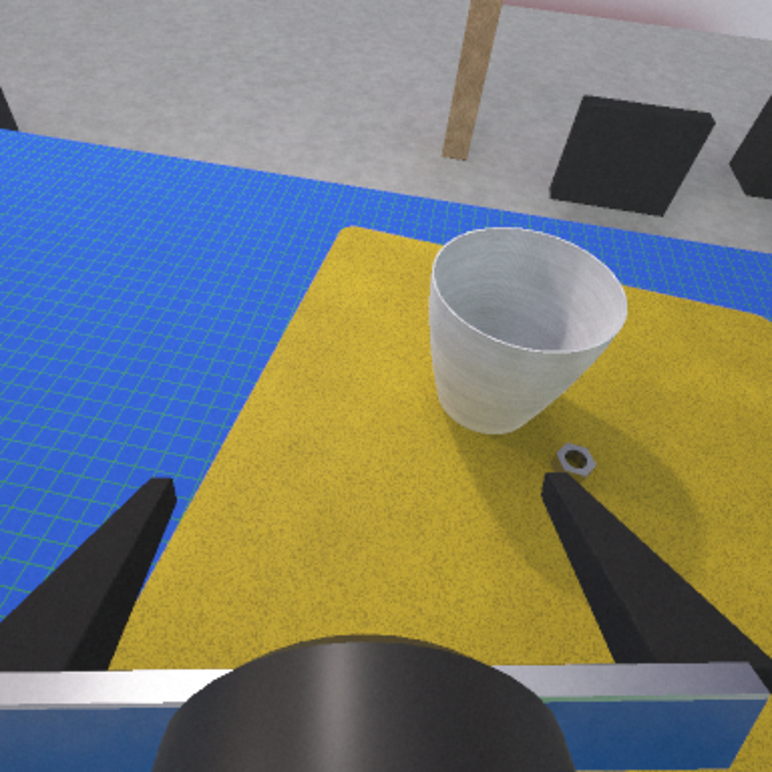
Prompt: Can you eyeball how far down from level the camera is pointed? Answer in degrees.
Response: 49°

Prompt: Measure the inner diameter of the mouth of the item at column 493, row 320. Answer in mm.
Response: 95 mm

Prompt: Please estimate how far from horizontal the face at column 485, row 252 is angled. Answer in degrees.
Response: 83°

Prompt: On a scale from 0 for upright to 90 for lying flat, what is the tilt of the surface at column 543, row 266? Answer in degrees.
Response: 8°

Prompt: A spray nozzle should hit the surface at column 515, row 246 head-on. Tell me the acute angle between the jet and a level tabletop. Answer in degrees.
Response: 6°

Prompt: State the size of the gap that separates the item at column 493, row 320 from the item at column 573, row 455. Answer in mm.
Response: 23 mm

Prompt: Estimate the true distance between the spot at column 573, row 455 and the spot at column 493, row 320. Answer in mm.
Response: 95 mm

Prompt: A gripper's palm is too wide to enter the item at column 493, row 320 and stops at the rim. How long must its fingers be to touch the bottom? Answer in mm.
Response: 86 mm

